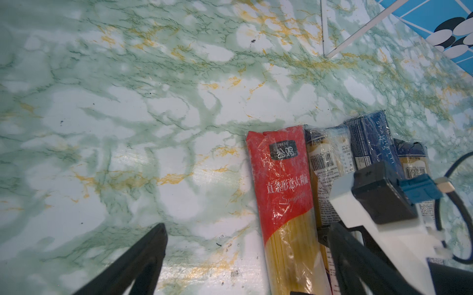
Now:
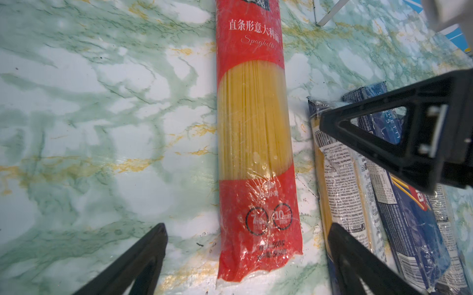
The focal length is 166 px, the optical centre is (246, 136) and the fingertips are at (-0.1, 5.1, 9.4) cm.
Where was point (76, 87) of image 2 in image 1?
[132, 117]
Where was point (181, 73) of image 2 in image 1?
[209, 104]
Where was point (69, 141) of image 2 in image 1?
[127, 159]
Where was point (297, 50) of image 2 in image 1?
[305, 81]
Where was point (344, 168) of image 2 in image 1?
[335, 190]
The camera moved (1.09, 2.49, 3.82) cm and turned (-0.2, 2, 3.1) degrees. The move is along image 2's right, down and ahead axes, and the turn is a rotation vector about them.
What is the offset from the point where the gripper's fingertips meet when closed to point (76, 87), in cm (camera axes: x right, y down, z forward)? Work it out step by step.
Same point in image 1: (132, 117)
Lens distortion: small
With the camera's turn undone = (132, 117) rotated by (0.2, -2, -3.1) degrees = (122, 122)
Disparity in x = 122 - 76 = 46 px
Pixels from centre = 122 - 246 = -124 px
Depth = (focal length * move right - pixels from centre * move ahead) / disparity = (166 * 1.09 - (-124) * 3.82) / 46 = (180.94 - (-473.68)) / 46 = 654.62 / 46 = 14.2 cm
Right of the camera: about -14.7 cm
Down from the camera: about -4.0 cm
From the fingertips = (right, down, depth) - fingertips = (-14.7, -4.0, 14.2) - (-0.1, 5.1, 9.4) = (-14.6, -9.1, 4.8) cm
Would the fingertips close on that exact spot? no
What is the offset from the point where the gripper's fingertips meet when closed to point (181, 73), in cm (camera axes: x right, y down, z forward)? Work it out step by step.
Same point in image 1: (209, 104)
Lens distortion: small
With the camera's turn undone = (209, 104) rotated by (0.2, -2, -3.1) degrees = (201, 105)
Disparity in y = 105 - 73 = 32 px
Pixels from centre = 105 - 136 = -31 px
Depth = (focal length * move down - pixels from centre * move ahead) / disparity = (166 * 2.49 - (-31) * 3.82) / 32 = (413.34 - (-118.42)) / 32 = 531.76 / 32 = 16.6 cm
Right of the camera: about -6.6 cm
Down from the camera: about -5.9 cm
From the fingertips = (right, down, depth) - fingertips = (-6.6, -5.9, 16.6) - (-0.1, 5.1, 9.4) = (-6.5, -11.0, 7.2) cm
Would the fingertips close on that exact spot? no
